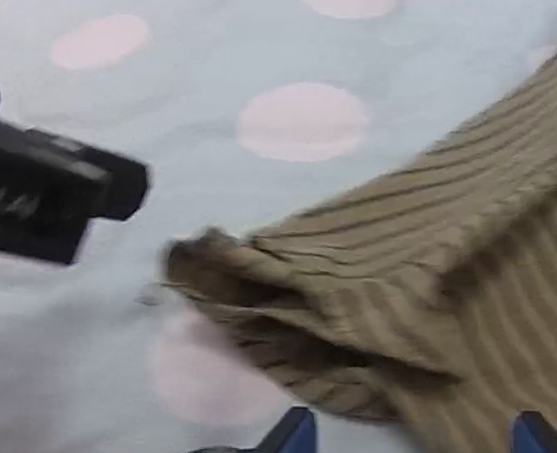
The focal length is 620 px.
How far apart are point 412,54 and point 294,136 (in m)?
0.110

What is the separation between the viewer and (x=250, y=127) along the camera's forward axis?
361 mm

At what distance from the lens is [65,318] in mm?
287

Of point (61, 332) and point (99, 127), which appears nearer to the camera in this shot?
point (61, 332)

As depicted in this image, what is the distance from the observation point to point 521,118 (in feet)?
1.060

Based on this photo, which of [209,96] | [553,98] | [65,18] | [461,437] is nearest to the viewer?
[461,437]

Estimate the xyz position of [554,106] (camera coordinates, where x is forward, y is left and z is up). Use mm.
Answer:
(314, -147, 68)

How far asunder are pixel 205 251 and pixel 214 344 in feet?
0.144

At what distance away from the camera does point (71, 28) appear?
44.6cm

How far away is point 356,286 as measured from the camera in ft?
0.827

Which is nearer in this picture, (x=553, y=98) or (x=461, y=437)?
(x=461, y=437)

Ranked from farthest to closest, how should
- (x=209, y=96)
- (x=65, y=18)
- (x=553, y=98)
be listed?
(x=65, y=18), (x=209, y=96), (x=553, y=98)

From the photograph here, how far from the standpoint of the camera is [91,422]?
253mm

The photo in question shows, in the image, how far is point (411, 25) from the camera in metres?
0.423

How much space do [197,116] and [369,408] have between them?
20.6 centimetres

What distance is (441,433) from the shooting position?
0.735ft

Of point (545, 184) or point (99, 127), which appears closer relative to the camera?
point (545, 184)

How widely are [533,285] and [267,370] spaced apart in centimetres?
12.1

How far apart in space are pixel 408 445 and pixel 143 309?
0.440ft

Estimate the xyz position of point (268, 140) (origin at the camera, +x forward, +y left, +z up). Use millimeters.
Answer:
(353, 6, 48)

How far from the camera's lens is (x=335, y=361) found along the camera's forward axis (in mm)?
251

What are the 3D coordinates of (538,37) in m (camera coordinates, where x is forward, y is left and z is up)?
(0.411, -0.181, 0.140)

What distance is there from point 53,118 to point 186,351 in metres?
0.194
